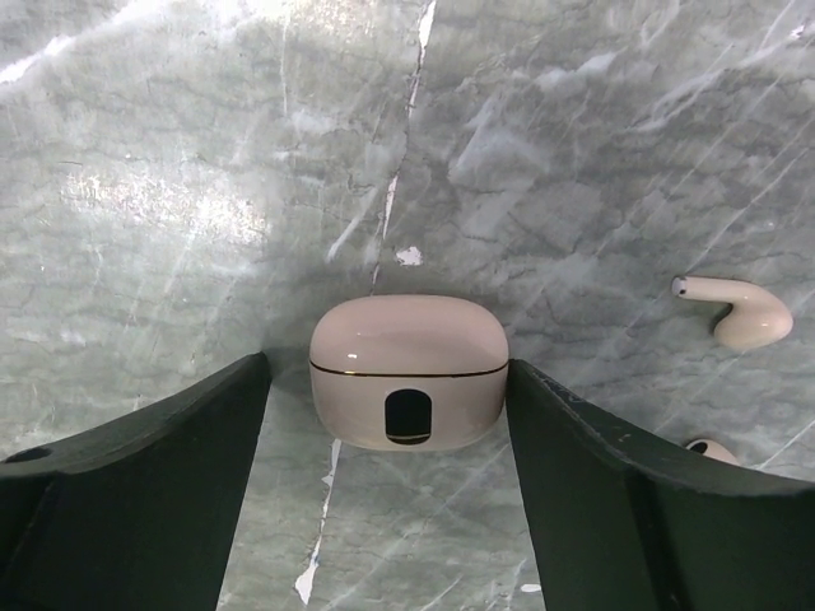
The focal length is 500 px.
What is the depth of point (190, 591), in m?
0.10
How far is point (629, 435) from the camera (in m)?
0.09
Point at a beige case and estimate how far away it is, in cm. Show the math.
Pixel: (409, 368)
Opposite edges: (311, 372), (506, 372)
Size in pixels = 506 - 311 = 195 px
Real size: about 5.1 cm
Depth = focal length * real size / size in pixels = 500 * 5.1 / 195 = 13.1 cm
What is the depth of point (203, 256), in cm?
13.9
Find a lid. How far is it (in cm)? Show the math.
Pixel: (397, 336)
Opposite edges: (312, 336), (504, 336)
Size in pixels = 504 - 312 = 192 px
Real size: about 5.0 cm
Depth = focal length * real size / size in pixels = 500 * 5.0 / 192 = 13.0 cm
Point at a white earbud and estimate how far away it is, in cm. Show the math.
Pixel: (759, 321)
Opposite edges: (728, 347), (735, 280)
Size in pixels = sqrt((735 - 728)^2 + (347 - 280)^2) = 67 px
Real size: about 1.9 cm
Depth = focal length * real size / size in pixels = 500 * 1.9 / 67 = 14.2 cm
